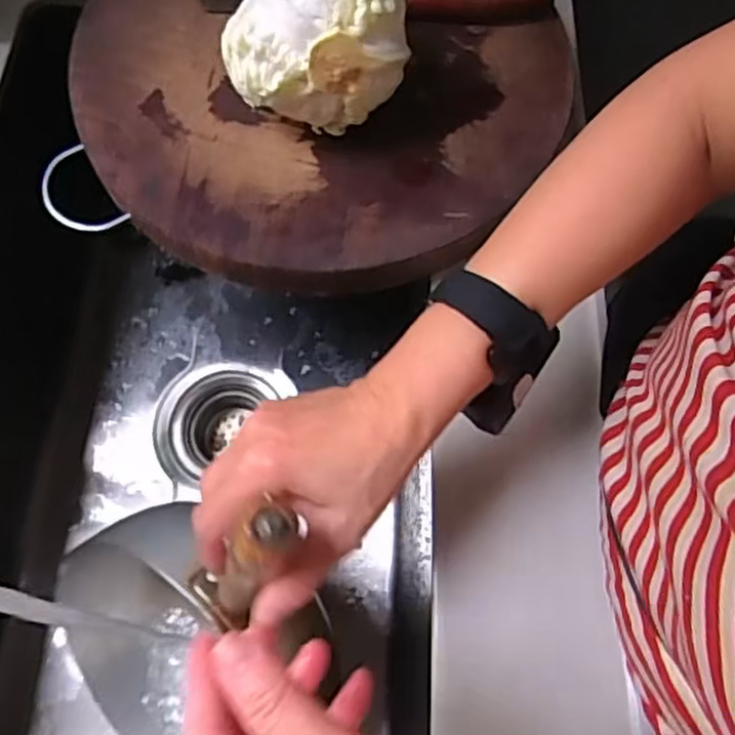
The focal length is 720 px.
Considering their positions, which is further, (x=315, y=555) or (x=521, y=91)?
(x=521, y=91)

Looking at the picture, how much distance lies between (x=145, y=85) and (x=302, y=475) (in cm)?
33.7

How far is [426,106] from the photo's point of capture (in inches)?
20.05

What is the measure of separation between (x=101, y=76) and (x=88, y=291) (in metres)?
0.331

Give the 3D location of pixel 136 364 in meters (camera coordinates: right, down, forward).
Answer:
(-0.229, -0.006, 0.731)

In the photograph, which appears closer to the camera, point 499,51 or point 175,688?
point 499,51

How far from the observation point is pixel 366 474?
1.122 ft

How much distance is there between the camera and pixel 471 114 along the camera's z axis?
508 mm

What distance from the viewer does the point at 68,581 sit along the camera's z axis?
54.5 cm

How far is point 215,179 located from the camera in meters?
0.492

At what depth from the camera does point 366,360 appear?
0.734 metres

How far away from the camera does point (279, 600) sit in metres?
0.345

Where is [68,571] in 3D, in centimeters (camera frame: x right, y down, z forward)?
(-21.4, 14.3, 54.6)

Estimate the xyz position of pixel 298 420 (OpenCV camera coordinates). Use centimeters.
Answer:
(-3.3, 2.4, 35.3)

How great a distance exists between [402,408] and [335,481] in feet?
0.153

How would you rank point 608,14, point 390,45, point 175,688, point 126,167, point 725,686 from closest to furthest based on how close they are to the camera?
point 725,686
point 390,45
point 126,167
point 175,688
point 608,14

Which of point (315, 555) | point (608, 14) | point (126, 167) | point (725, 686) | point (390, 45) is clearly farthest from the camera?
point (608, 14)

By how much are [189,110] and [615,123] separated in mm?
312

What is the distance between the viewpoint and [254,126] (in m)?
0.503

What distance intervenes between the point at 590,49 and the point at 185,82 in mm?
536

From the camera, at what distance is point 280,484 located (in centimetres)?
33.9

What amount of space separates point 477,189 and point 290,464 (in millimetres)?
252

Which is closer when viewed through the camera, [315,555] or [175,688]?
[315,555]
